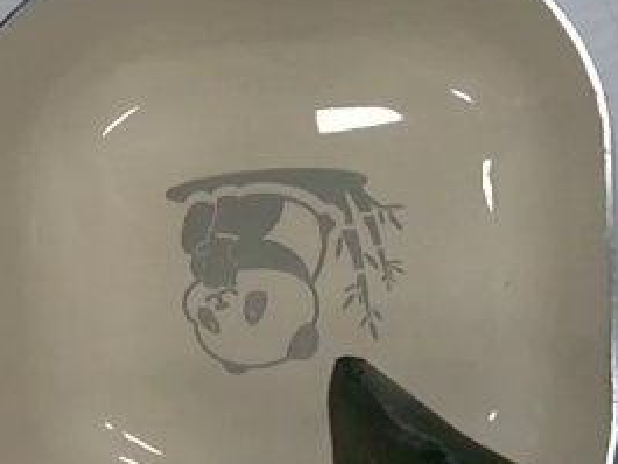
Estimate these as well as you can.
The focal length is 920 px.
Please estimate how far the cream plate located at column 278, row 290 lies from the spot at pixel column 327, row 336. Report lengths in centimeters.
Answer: 1.6 centimeters
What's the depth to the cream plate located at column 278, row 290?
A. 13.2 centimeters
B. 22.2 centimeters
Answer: B
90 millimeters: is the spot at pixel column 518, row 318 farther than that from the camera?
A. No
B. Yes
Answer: B
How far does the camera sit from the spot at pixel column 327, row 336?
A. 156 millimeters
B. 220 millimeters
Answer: B
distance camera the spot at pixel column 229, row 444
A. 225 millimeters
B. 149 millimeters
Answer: A
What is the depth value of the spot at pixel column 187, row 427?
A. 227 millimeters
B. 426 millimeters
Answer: A
